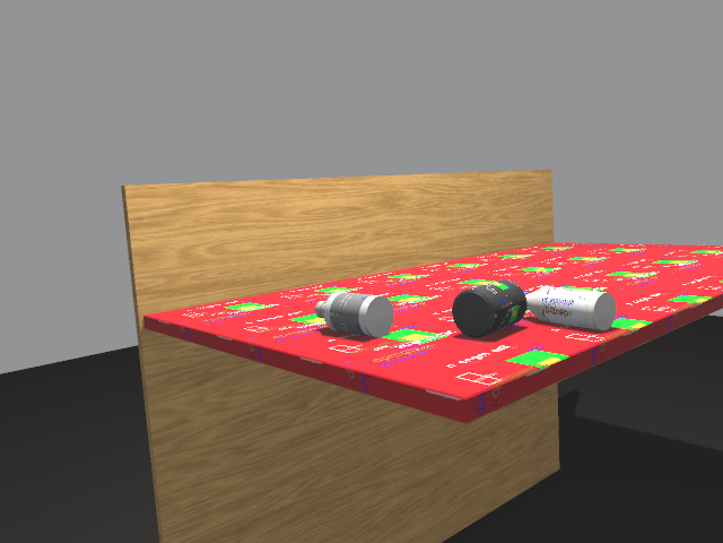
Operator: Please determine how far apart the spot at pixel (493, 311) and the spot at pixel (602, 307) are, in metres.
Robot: approximately 0.167 metres
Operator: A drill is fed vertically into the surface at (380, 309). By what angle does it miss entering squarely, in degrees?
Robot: approximately 90°
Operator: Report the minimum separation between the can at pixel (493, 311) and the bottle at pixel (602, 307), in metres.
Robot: approximately 0.021 metres
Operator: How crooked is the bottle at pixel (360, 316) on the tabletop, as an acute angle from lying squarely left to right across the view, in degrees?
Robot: approximately 44°
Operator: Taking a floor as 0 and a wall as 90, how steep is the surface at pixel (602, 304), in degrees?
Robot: approximately 89°
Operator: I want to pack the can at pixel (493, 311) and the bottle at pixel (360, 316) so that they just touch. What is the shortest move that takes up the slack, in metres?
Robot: approximately 0.097 metres
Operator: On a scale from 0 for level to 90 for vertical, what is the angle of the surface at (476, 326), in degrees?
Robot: approximately 90°
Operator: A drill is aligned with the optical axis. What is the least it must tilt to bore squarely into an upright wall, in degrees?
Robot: approximately 7°
